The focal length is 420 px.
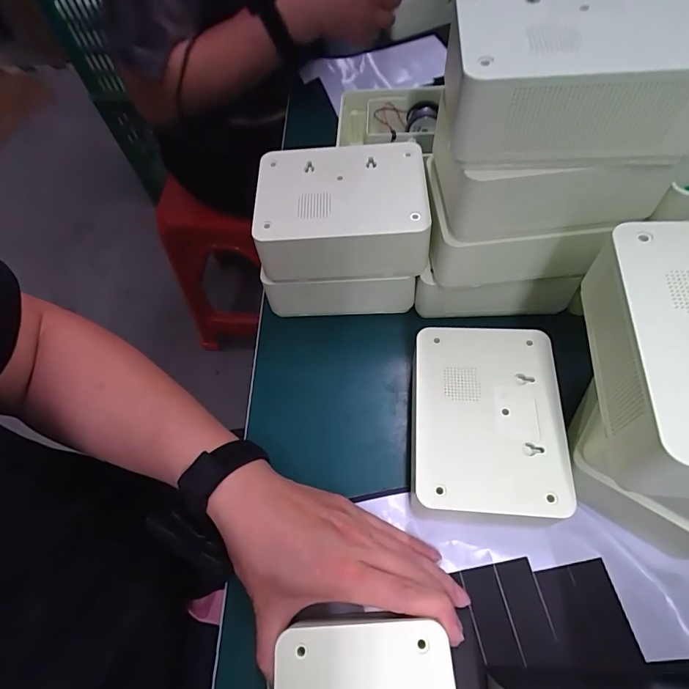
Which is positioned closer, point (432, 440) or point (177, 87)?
point (432, 440)

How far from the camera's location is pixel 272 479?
0.994ft

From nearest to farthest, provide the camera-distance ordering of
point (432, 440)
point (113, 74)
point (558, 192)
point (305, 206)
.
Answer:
point (558, 192)
point (432, 440)
point (305, 206)
point (113, 74)

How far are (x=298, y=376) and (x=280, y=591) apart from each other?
0.601 feet

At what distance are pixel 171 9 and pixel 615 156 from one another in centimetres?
49.8

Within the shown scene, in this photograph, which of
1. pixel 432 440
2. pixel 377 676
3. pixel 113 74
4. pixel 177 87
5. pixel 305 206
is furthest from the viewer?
pixel 113 74

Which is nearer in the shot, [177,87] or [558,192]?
[558,192]

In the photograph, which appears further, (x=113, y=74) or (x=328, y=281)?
(x=113, y=74)

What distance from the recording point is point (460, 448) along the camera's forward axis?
0.298 metres

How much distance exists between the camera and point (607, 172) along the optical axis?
0.255 m

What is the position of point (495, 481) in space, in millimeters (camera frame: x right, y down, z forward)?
(101, 92, 284)

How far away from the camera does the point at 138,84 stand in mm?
535

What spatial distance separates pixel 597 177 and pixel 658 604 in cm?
27.3

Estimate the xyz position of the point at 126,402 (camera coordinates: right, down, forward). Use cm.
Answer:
(-15.7, 4.1, 30.5)

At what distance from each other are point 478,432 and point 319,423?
137 millimetres

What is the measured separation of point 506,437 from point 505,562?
9.2 centimetres

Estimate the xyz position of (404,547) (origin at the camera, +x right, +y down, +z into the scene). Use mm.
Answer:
(42, 143, 299)

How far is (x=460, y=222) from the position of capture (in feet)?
0.958

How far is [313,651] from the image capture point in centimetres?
24.9

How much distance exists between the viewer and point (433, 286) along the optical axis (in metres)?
0.366

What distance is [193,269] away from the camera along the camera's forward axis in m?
1.033

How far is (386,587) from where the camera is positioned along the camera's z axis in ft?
0.861

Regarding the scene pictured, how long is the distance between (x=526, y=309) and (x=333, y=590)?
0.281 meters
